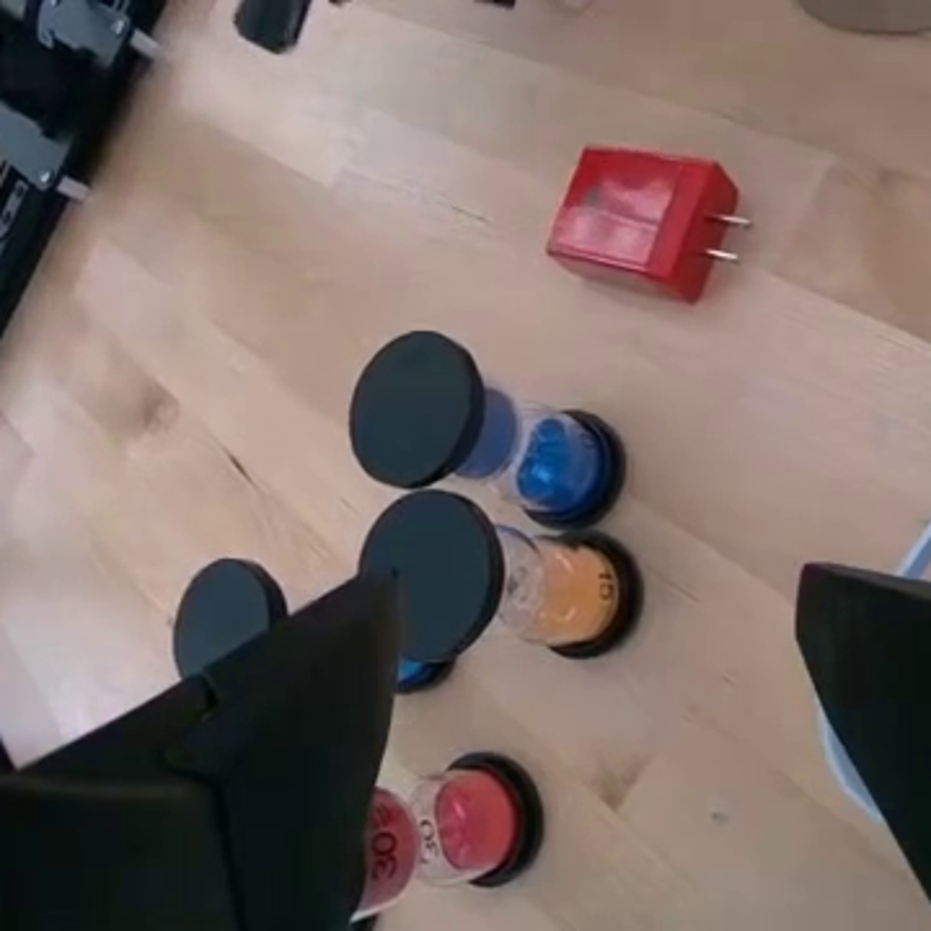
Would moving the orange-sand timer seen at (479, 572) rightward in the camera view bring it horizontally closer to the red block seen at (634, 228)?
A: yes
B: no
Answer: A: yes
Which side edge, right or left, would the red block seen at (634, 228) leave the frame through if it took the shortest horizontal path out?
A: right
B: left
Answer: A: right
